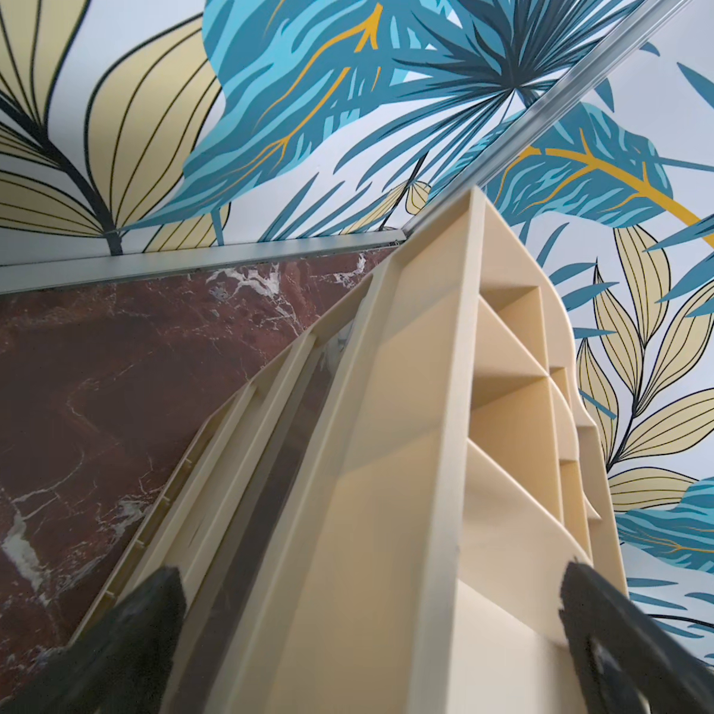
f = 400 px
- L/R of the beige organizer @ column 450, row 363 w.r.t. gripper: right
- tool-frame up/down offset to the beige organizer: up by 4 cm
